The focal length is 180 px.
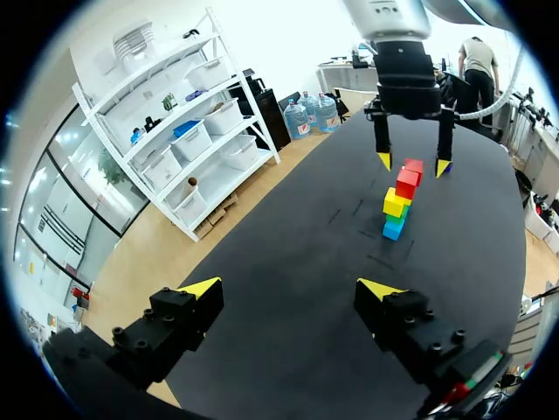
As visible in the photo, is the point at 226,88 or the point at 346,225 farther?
the point at 226,88

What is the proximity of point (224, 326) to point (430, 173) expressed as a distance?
1.836 feet

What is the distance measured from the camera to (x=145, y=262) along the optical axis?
150.5cm

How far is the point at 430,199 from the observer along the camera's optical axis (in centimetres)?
30.7

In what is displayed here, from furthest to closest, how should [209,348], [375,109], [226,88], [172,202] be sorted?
[226,88] → [172,202] → [209,348] → [375,109]

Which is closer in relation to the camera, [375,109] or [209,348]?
[375,109]

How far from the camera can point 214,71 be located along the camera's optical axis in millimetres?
955

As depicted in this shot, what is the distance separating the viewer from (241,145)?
155.1cm

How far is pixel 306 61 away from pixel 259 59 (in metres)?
0.721

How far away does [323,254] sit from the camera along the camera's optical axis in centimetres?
31.7

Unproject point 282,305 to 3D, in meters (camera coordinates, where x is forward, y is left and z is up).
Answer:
(0.278, 0.009, -0.152)

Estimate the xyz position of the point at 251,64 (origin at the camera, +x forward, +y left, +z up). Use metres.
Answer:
(1.438, 0.386, 1.575)

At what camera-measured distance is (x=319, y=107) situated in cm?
165.3

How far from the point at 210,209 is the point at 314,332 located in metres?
1.419

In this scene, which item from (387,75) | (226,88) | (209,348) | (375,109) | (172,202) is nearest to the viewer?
(387,75)

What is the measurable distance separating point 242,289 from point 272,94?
180.9 centimetres

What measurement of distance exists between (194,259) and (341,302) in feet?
4.601

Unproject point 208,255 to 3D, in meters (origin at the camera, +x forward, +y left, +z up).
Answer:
(0.388, 0.183, -0.097)

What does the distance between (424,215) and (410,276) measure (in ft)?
0.441

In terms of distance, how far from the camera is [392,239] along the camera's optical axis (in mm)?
286

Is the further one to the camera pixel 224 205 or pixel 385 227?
pixel 224 205

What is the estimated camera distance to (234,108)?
1.258 metres

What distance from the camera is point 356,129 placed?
54.7cm
